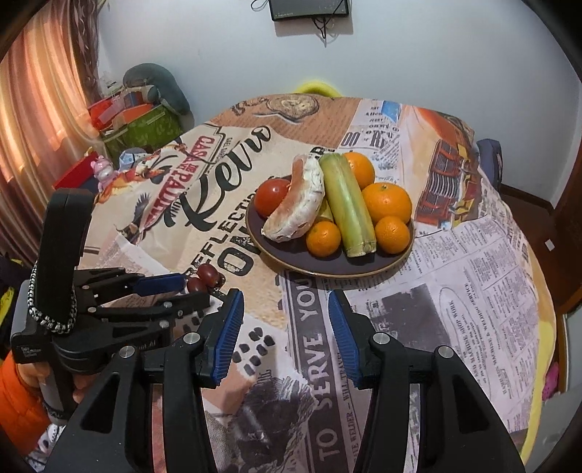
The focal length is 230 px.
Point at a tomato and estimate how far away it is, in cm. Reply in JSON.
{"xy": [271, 197], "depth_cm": 23.4}
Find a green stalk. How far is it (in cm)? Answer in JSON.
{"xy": [347, 207], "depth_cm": 20.2}
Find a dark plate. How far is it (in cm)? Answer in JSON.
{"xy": [276, 251], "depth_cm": 21.0}
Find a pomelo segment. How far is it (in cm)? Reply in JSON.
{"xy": [298, 207], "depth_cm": 19.7}
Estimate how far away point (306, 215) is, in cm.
19.6
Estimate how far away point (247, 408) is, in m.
0.133
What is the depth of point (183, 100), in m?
1.191
